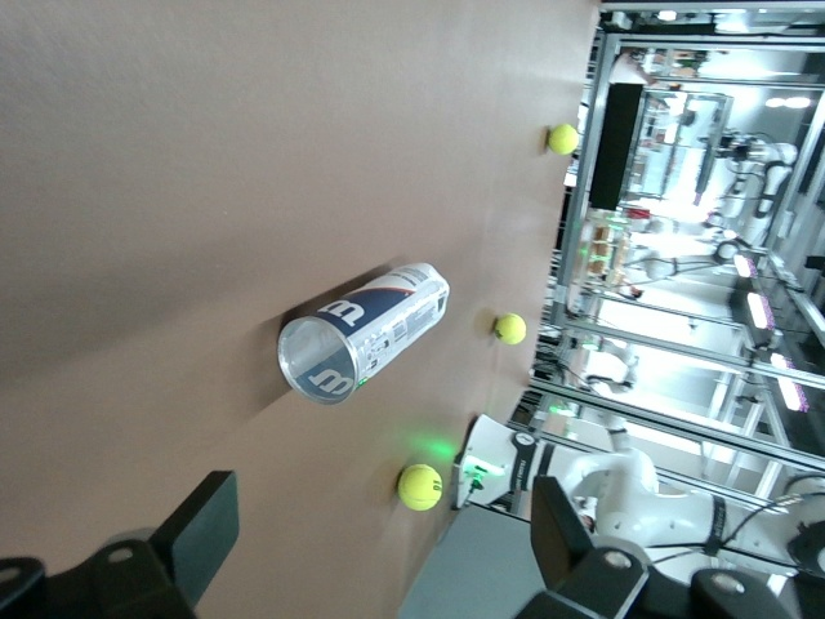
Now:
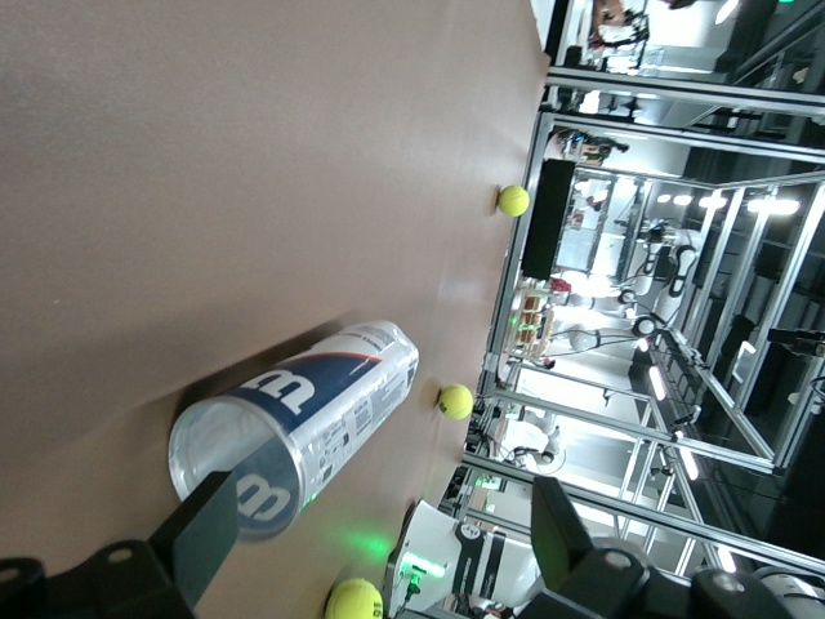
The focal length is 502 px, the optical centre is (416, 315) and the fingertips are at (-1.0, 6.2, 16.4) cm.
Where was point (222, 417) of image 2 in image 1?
[309, 331]
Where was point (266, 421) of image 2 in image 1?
[335, 332]
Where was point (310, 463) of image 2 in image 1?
[361, 357]
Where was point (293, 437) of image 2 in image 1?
[349, 340]
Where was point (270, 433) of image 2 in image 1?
[339, 342]
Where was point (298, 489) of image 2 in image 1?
[354, 375]
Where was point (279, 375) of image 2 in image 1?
[341, 303]
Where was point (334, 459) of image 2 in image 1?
[378, 356]
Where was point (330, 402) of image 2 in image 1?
[374, 320]
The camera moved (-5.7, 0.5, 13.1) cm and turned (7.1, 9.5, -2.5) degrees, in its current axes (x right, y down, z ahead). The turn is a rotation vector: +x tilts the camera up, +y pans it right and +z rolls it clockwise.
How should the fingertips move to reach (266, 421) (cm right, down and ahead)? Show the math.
In image 1: (335, 332)
Lens distortion: small
Corrected for the turn = (335, 332) rotated by (-7.1, -9.5, 2.5) degrees = (243, 391)
Shift in y = 391 − 421 = -30 px
Pixels from centre = 391 − 315 = 76 px
Depth = (focal length × move down − pixels from centre × move ahead) / shift = (502 × 0.5 − 76 × 13.1) / (-30) = (251 − 995.6) / (-30) = -744.6 / (-30) = 24.8 cm
Right of the camera = (x − centre x) × depth / focal length = (266 − 416) × 24.8 / 502 = -7.4 cm
Down from the camera = (y − centre y) × depth / focal length = (421 − 315) × 24.8 / 502 = 5.2 cm
Offset = (right, down, depth) − fingertips = (-7.4, 5.2, 24.8) − (-1.0, 6.2, 16.4) = (-6.4, -1.0, 8.4) cm
Would closing now pinch that exact spot? no
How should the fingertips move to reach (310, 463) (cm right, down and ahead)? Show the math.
In image 1: (361, 357)
Lens distortion: small
Corrected for the turn = (361, 357) rotated by (-7.1, -9.5, 2.5) degrees = (269, 419)
Shift in y = 419 − 463 = -44 px
Pixels from centre = 419 − 315 = 104 px
Depth = (focal length × move down − pixels from centre × move ahead) / shift = (502 × 0.5 − 104 × 13.1) / (-44) = (251 − 1362.4) / (-44) = -1111.4 / (-44) = 25.3 cm
Right of the camera = (x − centre x) × depth / focal length = (310 − 416) × 25.3 / 502 = -5.3 cm
Down from the camera = (y − centre y) × depth / focal length = (463 − 315) × 25.3 / 502 = 7.5 cm
Offset = (right, down, depth) − fingertips = (-5.3, 7.5, 25.3) − (-1.0, 6.2, 16.4) = (-4.3, 1.3, 8.9) cm
Would closing now pinch that exact spot? no
